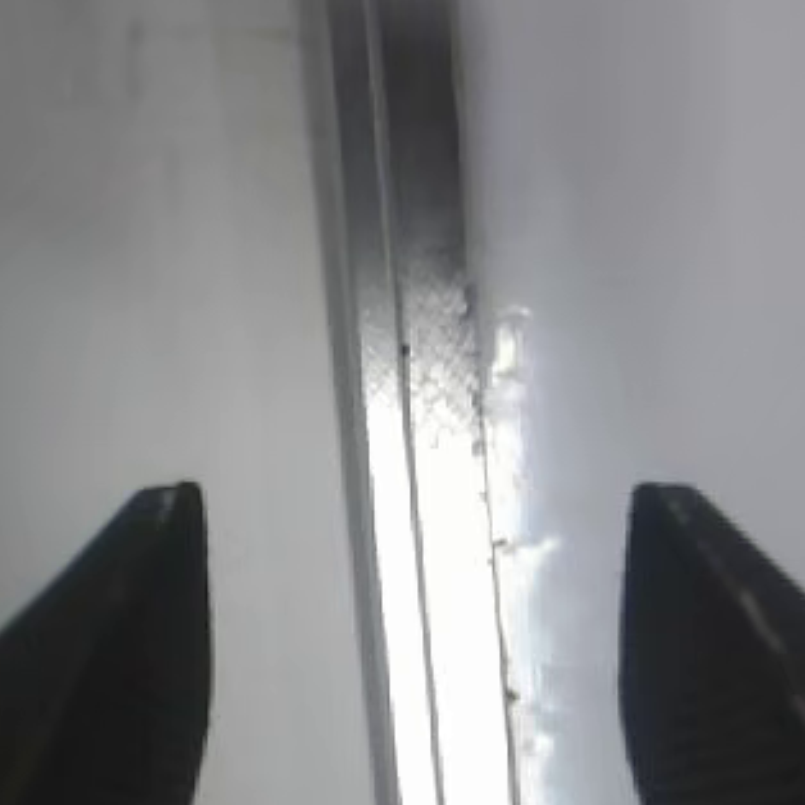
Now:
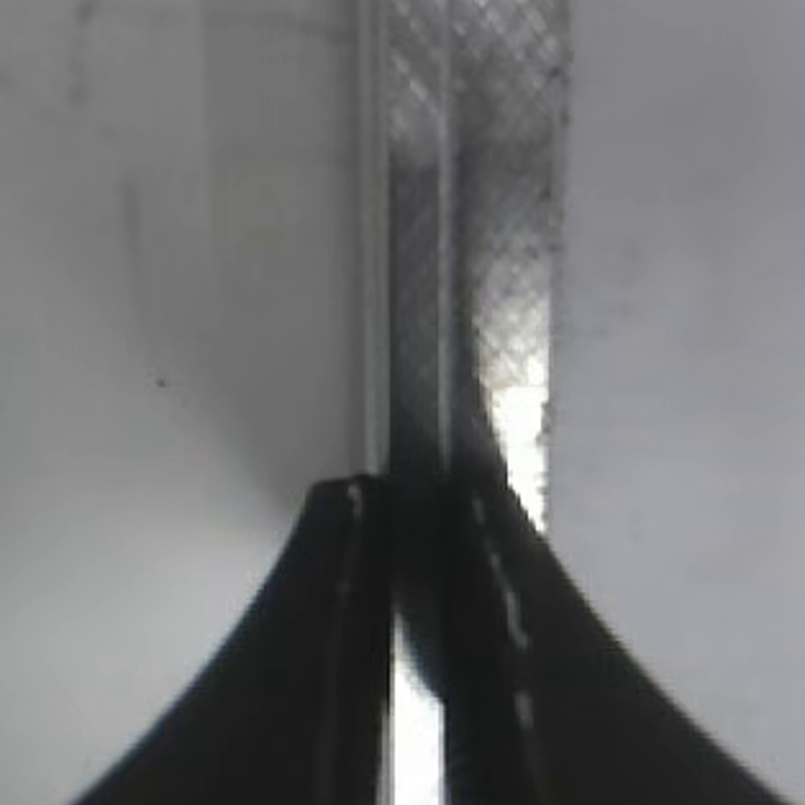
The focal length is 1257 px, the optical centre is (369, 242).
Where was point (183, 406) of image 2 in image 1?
[212, 321]
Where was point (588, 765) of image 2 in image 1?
on the gripper
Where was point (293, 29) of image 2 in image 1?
[272, 50]
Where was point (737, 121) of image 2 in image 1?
[587, 98]
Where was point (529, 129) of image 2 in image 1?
[437, 108]
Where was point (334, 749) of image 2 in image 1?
on the gripper
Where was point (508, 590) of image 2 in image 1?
on the gripper
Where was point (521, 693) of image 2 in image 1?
on the gripper
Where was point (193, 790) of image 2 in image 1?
on the gripper
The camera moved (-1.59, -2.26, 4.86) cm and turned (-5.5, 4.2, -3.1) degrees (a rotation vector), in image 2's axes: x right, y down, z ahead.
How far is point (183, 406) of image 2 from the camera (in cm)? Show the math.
In image 1: (212, 321)
Lens distortion: small
Corrected for the turn = (212, 321) rotated by (5.5, -4.2, 3.1) degrees = (117, 189)
Parallax in y = 189 - 406 = -217 px
Pixels from centre = 189 - 242 = -53 px
Depth = (focal length · move down - pixels from centre · move ahead) / parallax = (1257 · (-2.26) - (-53) · 4.86) / (-217) = (-2840.82 - (-257.58)) / (-217) = -2583.24 / (-217) = 11.9 cm
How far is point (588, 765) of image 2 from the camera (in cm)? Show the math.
In image 1: it moves with the camera, so can't triangulate
Depth by eye ≈ 7.5 cm
